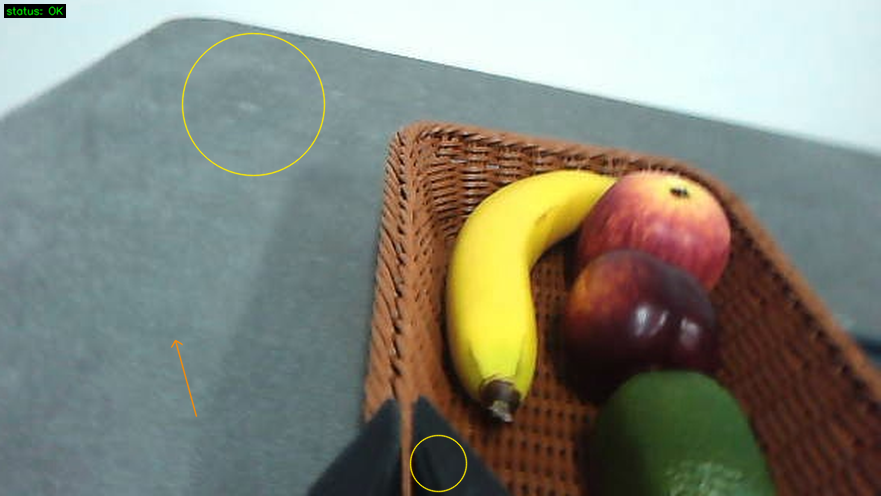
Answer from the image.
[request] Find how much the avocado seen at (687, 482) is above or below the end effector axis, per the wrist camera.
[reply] From the hand camera's perspective, the avocado seen at (687, 482) is offset from the gripper centerline by 7 centimeters down.
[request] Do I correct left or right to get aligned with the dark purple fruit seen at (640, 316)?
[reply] Aligning the TCP with the dark purple fruit seen at (640, 316) requires a shift to the right.
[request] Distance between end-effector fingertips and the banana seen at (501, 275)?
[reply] The banana seen at (501, 275) lies roughly 18 centimeters from the fingertips.
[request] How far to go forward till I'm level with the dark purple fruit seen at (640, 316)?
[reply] Along the tool axis, the dark purple fruit seen at (640, 316) sits beyond the tool tip by 14 centimeters.
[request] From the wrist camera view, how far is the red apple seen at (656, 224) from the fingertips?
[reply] The red apple seen at (656, 224) lies roughly 23 centimeters from the fingertips.
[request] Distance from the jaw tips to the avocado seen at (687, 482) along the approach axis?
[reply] For the fingertips to be even with the avocado seen at (687, 482), the arm must advance 6 centimeters.
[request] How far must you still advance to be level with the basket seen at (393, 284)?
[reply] The basket seen at (393, 284) lies ahead of the gripper tips, along the gripper axis, by 13 centimeters.
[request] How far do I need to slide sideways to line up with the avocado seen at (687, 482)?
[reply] Seen from the wrist camera, the avocado seen at (687, 482) is offset from the fingertips by 8 centimeters to the right.
